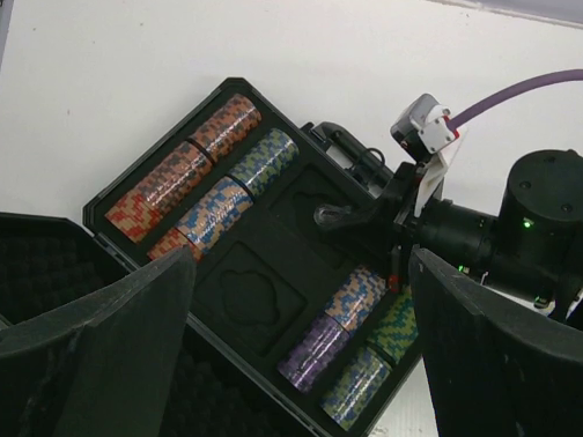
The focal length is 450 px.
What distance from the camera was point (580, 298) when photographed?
0.307 m

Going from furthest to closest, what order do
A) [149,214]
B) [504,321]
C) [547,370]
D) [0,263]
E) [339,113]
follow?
[339,113] > [149,214] > [0,263] > [504,321] > [547,370]

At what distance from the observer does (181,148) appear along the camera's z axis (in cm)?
42.9

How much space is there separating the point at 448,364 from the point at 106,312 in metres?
0.077

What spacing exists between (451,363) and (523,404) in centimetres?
3.7

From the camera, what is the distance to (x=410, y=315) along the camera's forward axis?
1.428 feet

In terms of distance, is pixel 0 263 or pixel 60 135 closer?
pixel 0 263

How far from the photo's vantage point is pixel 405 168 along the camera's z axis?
0.365 meters

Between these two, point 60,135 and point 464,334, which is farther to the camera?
point 60,135

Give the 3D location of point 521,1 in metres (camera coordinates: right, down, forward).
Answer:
(0.319, -0.301, 0.595)

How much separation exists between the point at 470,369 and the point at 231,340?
13.85 inches

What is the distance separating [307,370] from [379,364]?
69mm

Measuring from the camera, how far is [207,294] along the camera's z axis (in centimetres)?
43.3

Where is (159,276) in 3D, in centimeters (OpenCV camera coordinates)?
(-3.5, 1.5, 12.2)

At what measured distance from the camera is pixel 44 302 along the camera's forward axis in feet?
1.017

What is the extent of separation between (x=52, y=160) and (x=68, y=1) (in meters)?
0.184

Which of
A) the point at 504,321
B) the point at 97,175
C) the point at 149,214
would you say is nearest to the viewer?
the point at 504,321

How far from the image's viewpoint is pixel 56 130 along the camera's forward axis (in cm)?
47.8

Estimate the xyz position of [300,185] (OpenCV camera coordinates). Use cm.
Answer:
(0.9, -3.4, 46.7)

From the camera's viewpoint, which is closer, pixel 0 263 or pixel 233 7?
pixel 0 263

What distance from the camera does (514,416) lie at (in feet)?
0.229

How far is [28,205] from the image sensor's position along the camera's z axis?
0.460 metres

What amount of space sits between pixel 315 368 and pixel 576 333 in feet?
1.180
